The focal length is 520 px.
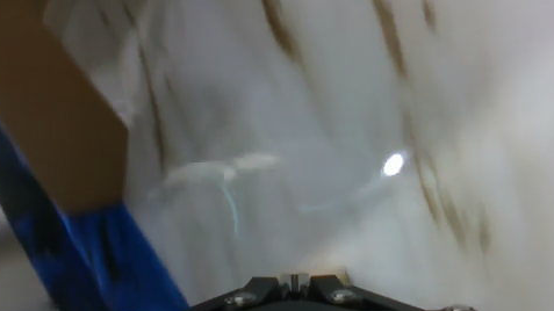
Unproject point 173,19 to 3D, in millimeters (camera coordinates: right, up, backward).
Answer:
(-74, 98, -379)

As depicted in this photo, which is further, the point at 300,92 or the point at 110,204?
the point at 110,204

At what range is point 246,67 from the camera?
341mm

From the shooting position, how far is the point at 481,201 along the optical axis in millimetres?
256

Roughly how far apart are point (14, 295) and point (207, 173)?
0.655ft

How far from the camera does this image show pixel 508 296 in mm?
256

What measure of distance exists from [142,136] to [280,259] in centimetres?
15.8

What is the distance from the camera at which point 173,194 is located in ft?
1.365

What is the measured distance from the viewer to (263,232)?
1.180 feet

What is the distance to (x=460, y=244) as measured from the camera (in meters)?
0.267

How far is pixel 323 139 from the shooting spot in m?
0.312

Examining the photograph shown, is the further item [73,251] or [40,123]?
[73,251]

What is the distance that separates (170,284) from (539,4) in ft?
1.109

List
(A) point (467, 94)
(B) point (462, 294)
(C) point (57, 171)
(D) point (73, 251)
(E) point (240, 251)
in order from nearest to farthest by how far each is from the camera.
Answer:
(A) point (467, 94) → (B) point (462, 294) → (E) point (240, 251) → (C) point (57, 171) → (D) point (73, 251)

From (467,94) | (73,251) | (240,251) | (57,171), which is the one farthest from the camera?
(73,251)

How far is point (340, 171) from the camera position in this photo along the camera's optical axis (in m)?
0.307

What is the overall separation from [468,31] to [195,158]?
21.9cm

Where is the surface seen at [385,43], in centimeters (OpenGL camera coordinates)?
(5.7, 5.9, -27.3)

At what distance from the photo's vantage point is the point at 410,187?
0.279m

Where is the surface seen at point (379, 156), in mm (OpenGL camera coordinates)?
(57, 0, -289)

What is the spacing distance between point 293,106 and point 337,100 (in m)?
0.033

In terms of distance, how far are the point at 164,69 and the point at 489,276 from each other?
0.265m
